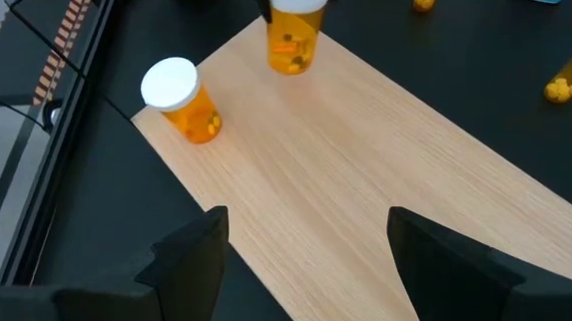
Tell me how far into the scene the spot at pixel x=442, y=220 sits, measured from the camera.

0.236 m

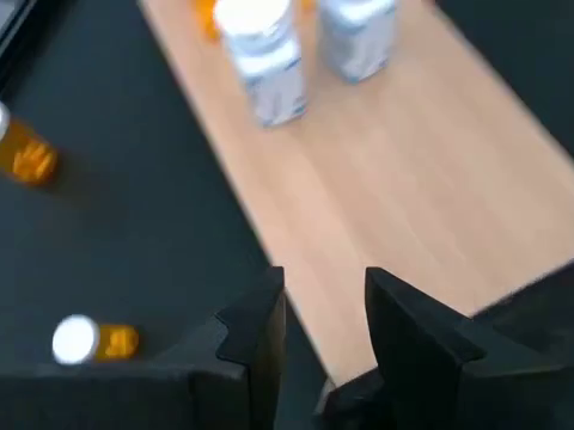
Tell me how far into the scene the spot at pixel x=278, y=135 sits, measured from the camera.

0.278 m

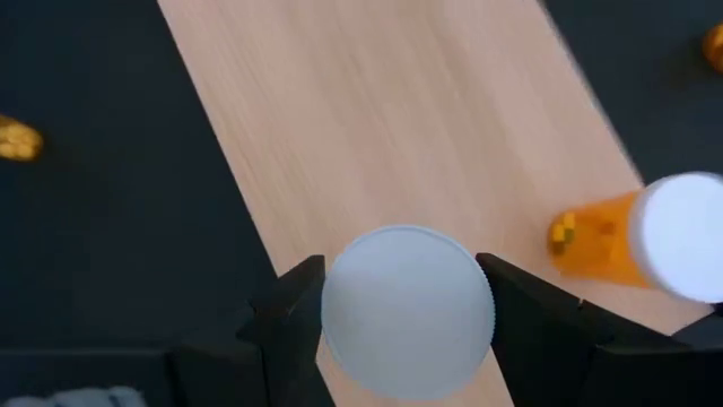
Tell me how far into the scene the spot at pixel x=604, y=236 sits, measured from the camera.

0.148 m

